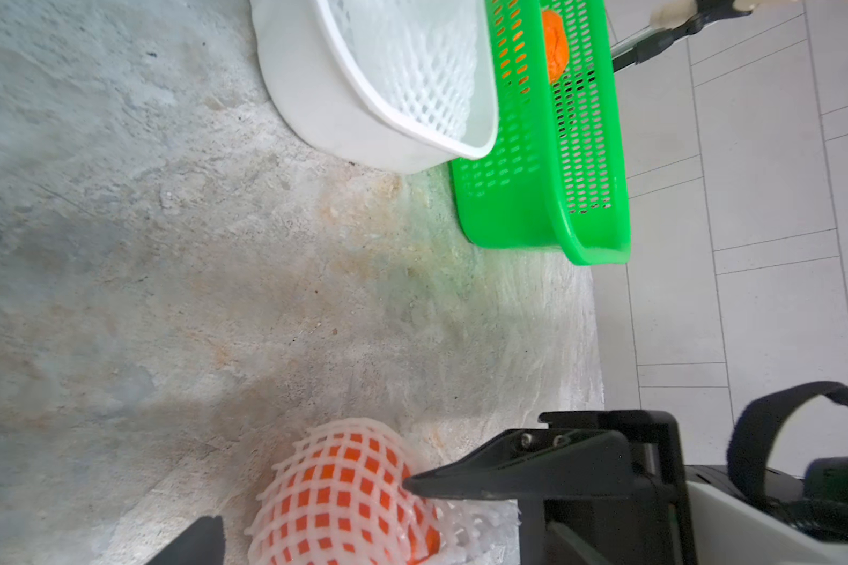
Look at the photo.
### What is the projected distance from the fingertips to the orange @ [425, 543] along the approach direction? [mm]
About 27 millimetres.

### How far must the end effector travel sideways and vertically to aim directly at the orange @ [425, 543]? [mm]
Right 15 millimetres, down 48 millimetres.

